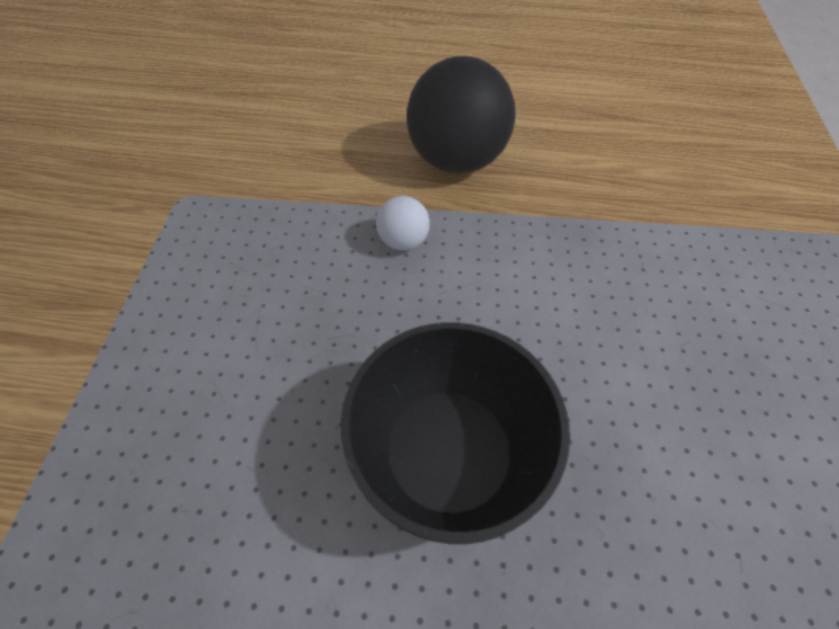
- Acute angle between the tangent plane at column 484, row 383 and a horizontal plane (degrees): 60
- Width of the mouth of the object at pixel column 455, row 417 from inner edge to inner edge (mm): 77
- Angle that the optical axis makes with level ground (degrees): 56
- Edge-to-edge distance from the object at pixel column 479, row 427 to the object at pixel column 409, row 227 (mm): 74
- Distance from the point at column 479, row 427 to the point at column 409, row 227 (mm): 111
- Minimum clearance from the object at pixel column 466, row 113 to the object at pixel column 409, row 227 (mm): 34
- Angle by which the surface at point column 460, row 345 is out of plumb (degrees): 11
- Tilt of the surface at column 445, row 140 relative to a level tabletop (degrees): 80
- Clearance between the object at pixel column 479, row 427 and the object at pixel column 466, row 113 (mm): 124
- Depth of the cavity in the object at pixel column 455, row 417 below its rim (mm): 35
